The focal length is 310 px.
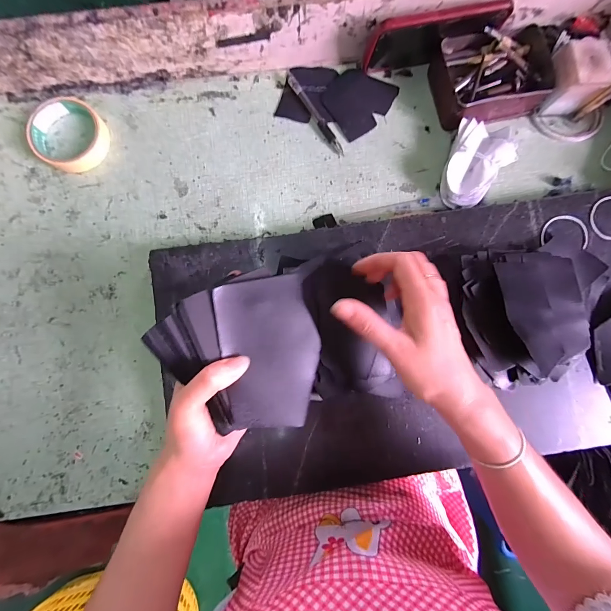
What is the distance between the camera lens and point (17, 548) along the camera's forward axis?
368 millimetres

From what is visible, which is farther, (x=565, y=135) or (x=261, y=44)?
(x=565, y=135)

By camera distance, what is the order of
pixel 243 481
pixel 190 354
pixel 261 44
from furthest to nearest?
pixel 261 44 → pixel 243 481 → pixel 190 354

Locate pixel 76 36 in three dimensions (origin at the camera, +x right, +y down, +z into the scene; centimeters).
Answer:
(-25.6, -30.1, 34.2)

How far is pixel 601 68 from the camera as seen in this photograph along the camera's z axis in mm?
360

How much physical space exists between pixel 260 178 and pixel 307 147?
3.02 inches

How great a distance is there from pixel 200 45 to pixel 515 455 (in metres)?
0.531

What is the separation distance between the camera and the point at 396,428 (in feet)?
1.152

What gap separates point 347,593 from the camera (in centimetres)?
20.2

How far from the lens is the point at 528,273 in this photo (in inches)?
13.26

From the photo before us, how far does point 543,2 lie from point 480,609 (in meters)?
0.613

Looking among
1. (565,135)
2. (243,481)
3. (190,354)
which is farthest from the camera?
(565,135)

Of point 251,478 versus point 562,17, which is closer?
point 251,478

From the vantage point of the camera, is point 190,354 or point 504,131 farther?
point 504,131

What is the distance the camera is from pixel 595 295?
0.363 m

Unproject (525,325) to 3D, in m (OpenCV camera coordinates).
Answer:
(0.221, 0.020, 0.307)

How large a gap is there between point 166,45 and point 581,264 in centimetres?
55.2

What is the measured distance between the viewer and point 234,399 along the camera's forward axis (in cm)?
22.4

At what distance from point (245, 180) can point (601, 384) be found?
0.496m

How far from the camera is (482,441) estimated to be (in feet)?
0.759

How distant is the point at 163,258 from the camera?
359 mm

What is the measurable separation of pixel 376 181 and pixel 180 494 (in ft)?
1.316

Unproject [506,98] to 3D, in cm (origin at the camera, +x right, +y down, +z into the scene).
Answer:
(24.7, -25.4, 37.6)
